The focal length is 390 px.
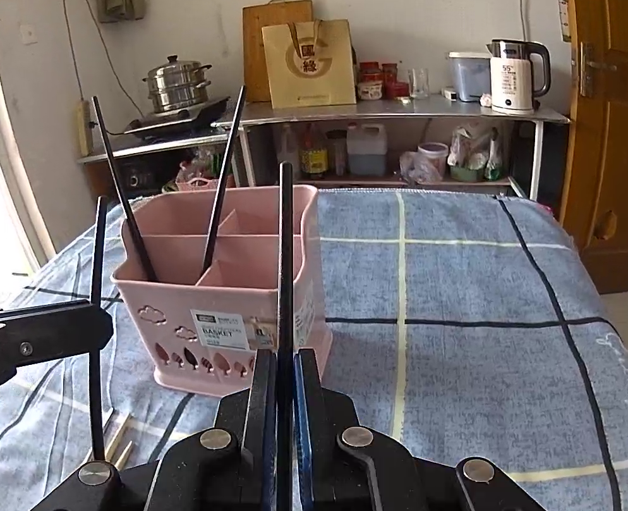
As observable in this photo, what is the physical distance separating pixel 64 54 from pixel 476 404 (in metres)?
1.724

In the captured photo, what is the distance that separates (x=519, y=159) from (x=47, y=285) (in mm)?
1578

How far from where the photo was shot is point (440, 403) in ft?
0.860

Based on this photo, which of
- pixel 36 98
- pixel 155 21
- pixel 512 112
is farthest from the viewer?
pixel 155 21

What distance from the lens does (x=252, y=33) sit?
1438 millimetres

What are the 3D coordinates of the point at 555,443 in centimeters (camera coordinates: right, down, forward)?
(17.2, 12.8, 21.1)

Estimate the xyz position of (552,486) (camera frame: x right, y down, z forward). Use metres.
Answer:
(0.159, 0.146, 0.184)

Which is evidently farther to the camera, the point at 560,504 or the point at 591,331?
the point at 591,331

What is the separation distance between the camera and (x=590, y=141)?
1.025 metres

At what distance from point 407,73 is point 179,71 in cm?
90.5

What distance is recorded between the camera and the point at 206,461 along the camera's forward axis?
68mm

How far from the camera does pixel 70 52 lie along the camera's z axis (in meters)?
1.207

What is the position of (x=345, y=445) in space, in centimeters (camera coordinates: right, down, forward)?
(0.7, 4.0, 7.6)

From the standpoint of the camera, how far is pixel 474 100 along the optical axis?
4.104 ft

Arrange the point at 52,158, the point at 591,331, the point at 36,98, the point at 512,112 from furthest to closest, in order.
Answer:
the point at 52,158 > the point at 36,98 > the point at 512,112 > the point at 591,331

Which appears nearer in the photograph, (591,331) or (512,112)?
(591,331)

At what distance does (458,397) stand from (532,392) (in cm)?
6.2

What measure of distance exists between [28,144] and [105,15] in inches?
29.38

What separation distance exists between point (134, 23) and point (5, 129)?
83.5cm

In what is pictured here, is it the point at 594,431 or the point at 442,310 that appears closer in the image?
the point at 594,431

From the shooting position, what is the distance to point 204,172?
1360 mm

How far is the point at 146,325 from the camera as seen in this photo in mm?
274

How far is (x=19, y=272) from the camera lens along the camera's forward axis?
5.872 feet
